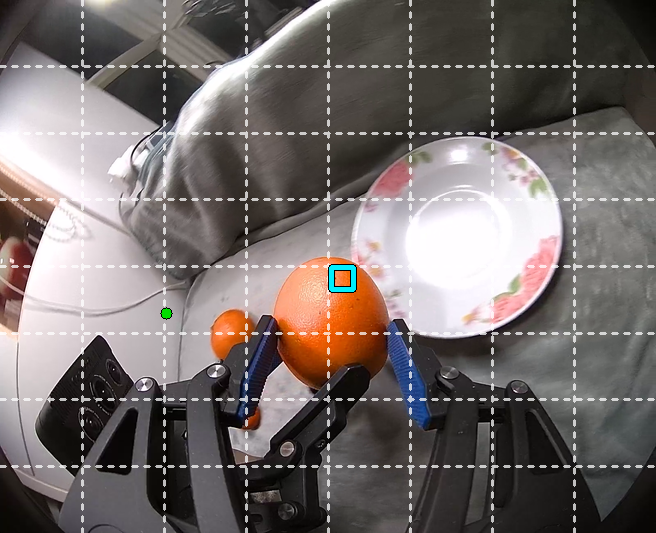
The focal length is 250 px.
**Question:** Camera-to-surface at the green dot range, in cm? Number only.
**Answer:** 46

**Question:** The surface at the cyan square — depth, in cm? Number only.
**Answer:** 12

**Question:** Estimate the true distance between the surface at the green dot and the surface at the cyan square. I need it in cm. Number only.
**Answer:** 51

